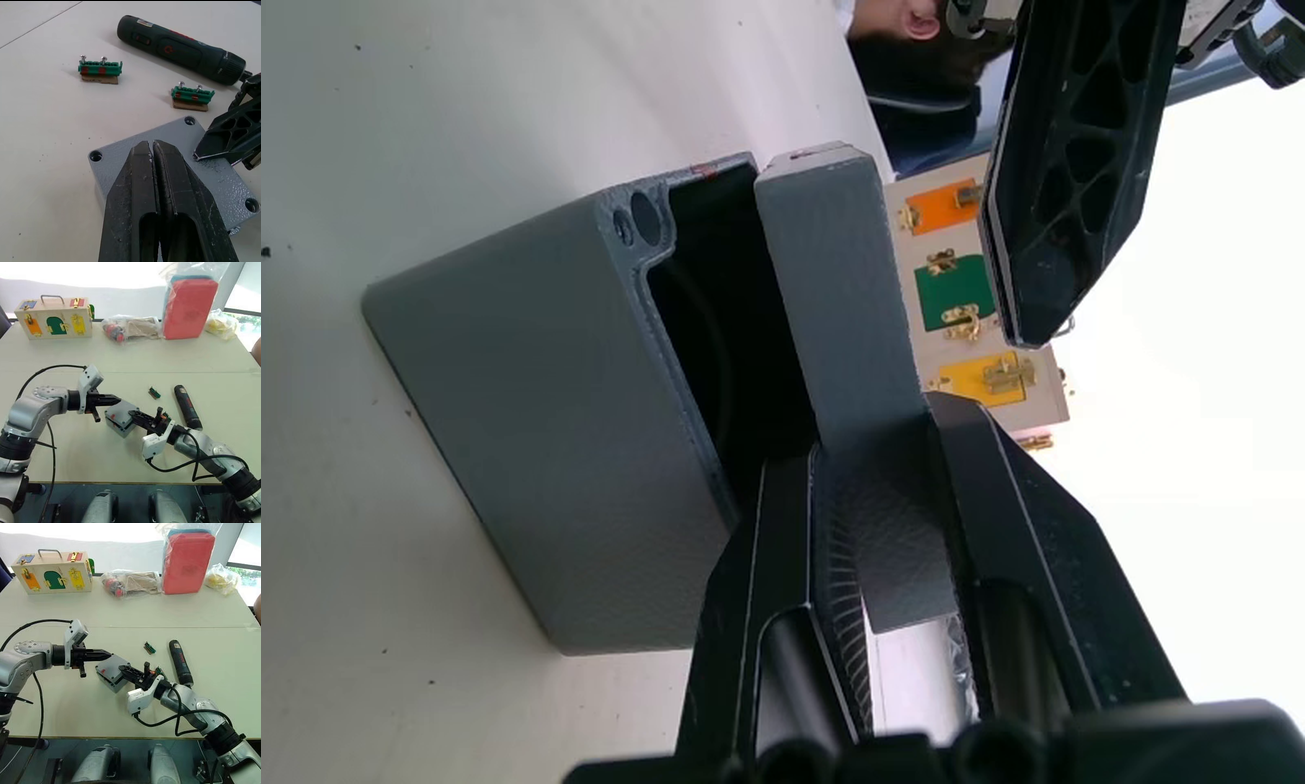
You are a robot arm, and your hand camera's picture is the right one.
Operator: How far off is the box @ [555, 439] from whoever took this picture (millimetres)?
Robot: approx. 95 mm
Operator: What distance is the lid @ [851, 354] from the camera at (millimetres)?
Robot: approx. 87 mm
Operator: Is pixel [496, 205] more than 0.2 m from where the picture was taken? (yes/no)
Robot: no
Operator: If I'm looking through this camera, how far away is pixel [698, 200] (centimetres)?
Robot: approx. 10.3 cm
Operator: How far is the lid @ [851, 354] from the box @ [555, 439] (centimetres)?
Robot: approx. 4.5 cm
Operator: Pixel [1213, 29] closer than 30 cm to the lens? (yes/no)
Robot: yes
